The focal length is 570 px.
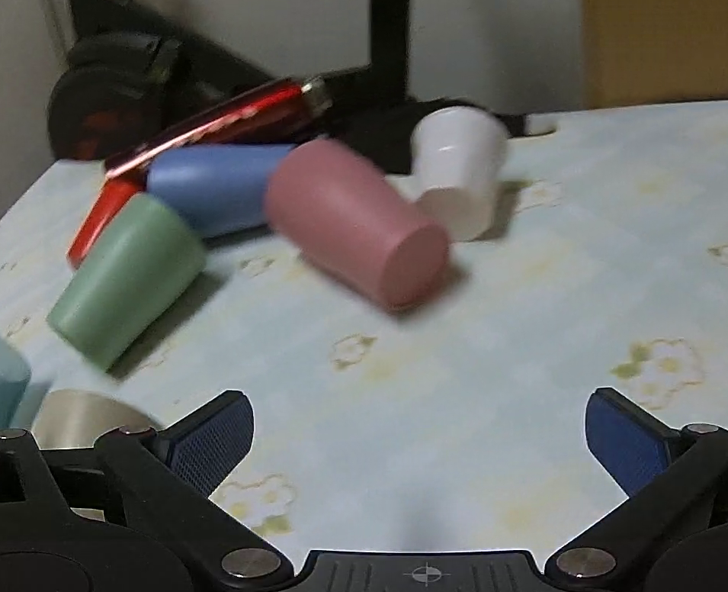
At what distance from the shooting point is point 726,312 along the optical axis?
0.25m

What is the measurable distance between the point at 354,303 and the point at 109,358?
0.512ft

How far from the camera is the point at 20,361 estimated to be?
1.077 ft

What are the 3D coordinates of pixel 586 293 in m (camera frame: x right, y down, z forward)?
(0.117, -0.001, 0.286)

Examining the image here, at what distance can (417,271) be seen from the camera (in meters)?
0.30

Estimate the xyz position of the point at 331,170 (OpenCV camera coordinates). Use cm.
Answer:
(-1.9, -7.0, 31.5)

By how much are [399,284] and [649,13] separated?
312mm

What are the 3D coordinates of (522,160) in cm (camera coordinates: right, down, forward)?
(11.2, -9.6, 38.8)

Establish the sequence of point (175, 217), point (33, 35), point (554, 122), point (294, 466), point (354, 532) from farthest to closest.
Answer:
point (33, 35)
point (554, 122)
point (175, 217)
point (294, 466)
point (354, 532)

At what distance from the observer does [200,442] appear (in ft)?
0.36

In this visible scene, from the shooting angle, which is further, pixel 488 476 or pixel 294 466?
pixel 294 466

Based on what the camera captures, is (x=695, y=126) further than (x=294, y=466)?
Yes

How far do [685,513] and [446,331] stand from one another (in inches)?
9.06

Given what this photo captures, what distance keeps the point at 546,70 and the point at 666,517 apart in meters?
1.09

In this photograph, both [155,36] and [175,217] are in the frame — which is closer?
[175,217]

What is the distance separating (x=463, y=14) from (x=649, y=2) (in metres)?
0.66

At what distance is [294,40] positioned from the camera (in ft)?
3.50

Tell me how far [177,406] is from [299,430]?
80 millimetres

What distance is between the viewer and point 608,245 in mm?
306

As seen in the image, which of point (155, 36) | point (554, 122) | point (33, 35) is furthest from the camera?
point (33, 35)

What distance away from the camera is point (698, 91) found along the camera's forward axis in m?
0.41

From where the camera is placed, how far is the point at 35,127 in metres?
1.10

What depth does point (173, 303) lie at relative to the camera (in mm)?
357
